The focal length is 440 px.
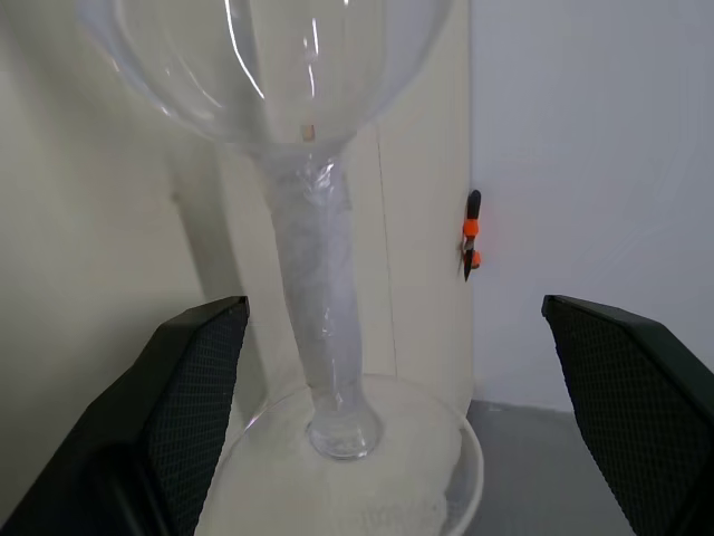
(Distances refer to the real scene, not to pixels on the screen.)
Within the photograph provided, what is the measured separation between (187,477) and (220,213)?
2.90 inches

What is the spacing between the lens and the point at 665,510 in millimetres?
64

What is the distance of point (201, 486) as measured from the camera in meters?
0.073

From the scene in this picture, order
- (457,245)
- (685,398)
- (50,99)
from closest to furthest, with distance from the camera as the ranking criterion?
(685,398), (50,99), (457,245)

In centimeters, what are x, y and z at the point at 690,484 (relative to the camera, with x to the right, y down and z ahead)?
(4.7, 3.0, 6.0)

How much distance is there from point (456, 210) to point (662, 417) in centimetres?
47.5

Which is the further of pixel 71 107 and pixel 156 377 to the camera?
pixel 71 107

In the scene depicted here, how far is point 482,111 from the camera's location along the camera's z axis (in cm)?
55.2

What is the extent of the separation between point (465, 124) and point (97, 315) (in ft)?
1.693

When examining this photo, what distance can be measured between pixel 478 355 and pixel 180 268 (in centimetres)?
63.0

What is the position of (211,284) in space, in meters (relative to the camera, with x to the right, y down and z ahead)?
(-0.039, 0.004, 0.122)

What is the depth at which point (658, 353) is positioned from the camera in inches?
2.69

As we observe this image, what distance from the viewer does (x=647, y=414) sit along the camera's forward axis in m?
0.067

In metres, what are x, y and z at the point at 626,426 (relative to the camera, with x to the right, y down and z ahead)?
(0.045, 0.026, 0.072)

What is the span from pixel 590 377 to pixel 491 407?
26.00 inches

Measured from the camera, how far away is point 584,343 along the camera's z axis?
0.086m

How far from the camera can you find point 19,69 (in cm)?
7.6

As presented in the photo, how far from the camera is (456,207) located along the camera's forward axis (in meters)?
0.523

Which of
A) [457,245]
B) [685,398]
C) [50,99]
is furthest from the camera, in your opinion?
[457,245]

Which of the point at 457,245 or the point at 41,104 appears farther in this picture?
the point at 457,245

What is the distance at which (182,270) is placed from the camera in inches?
4.51

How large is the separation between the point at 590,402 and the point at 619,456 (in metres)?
0.011
